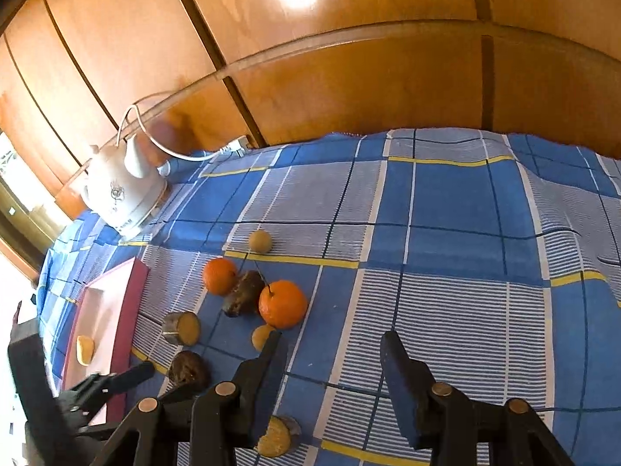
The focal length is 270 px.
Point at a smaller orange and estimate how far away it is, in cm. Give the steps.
Pixel: (220, 270)
Opposite edges: (219, 257), (219, 295)
Apparent span = 295 - 257 = 38 px
True span ≈ 3.8 cm
Distance from the camera = focal length · true span / apparent span = 270 · 3.8 / 38 = 27.0 cm
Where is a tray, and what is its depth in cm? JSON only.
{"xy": [109, 304], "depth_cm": 32.3}
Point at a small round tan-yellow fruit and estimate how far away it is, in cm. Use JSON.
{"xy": [259, 239], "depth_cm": 27.6}
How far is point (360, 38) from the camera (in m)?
0.26
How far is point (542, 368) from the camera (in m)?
0.15
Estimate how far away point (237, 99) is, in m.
0.38
